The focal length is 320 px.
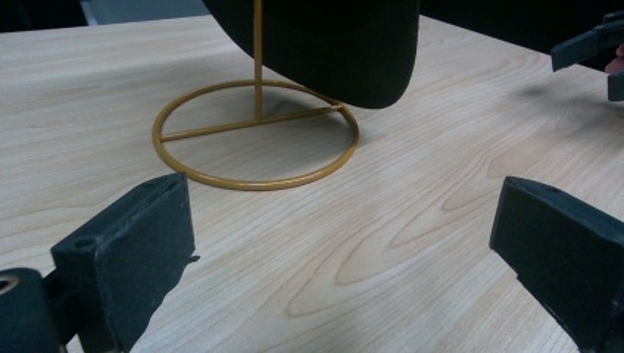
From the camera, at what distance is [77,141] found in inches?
8.91

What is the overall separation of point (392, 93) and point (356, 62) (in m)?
0.04

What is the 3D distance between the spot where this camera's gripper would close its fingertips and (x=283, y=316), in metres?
0.06

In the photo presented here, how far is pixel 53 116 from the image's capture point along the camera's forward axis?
249mm

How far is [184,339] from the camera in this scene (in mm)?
130

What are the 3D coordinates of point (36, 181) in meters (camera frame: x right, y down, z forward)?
(-0.168, 0.003, 0.193)

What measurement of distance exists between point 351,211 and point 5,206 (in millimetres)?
195

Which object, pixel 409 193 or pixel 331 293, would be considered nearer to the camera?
pixel 331 293

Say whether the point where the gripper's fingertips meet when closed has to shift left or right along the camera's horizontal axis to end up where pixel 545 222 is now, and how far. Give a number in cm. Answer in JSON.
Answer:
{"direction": "right", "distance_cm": 4.4}

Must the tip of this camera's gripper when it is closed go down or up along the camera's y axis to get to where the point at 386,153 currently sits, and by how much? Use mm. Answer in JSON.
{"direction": "up", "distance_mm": 25}

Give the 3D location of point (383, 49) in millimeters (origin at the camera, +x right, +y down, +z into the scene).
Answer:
(40, -72, 180)

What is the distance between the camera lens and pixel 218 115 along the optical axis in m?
0.27

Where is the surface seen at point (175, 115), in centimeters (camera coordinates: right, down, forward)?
(-11.3, -5.1, 26.3)

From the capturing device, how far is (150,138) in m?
0.24

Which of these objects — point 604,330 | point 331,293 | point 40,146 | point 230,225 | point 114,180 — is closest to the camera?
point 604,330

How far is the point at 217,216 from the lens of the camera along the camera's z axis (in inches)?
7.16

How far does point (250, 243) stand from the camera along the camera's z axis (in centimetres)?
16.9

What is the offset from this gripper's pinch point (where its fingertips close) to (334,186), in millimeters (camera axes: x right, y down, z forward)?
(5, -1, 96)

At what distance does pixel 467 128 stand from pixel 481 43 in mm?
307

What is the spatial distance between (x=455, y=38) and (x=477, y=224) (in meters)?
0.43

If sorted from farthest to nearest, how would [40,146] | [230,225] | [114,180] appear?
1. [40,146]
2. [114,180]
3. [230,225]

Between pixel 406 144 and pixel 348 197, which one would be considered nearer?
pixel 348 197

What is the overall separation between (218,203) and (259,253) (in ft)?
0.15

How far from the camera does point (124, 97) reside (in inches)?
11.06

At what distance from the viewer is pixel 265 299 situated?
0.15 metres

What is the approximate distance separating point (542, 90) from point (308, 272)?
0.37 m

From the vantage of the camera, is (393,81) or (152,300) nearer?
(152,300)
